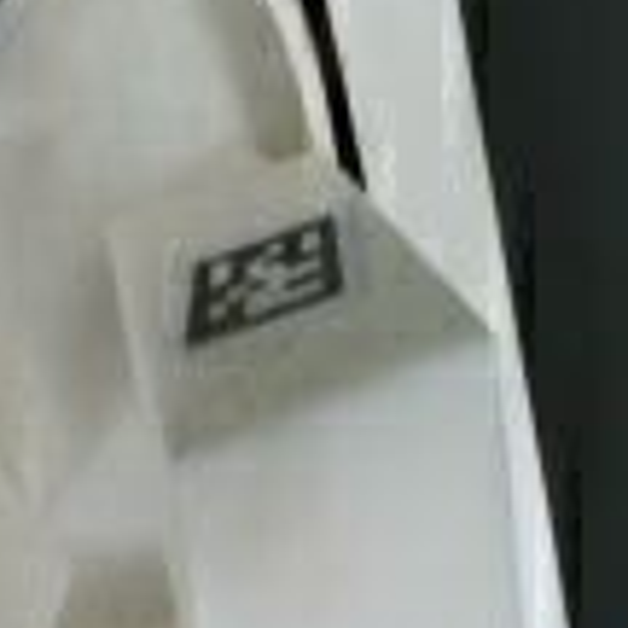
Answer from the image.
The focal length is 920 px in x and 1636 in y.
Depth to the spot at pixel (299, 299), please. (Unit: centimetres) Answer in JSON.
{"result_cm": 11.6}
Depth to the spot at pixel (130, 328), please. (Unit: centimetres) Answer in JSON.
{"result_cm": 12.9}
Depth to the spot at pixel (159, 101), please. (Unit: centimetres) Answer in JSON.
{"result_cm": 17.2}
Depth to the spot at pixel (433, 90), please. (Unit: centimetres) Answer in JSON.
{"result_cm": 15.0}
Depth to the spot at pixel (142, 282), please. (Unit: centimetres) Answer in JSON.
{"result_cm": 13.6}
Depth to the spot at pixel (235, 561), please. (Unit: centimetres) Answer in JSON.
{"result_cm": 9.7}
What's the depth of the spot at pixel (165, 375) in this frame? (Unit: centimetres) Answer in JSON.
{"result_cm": 11.0}
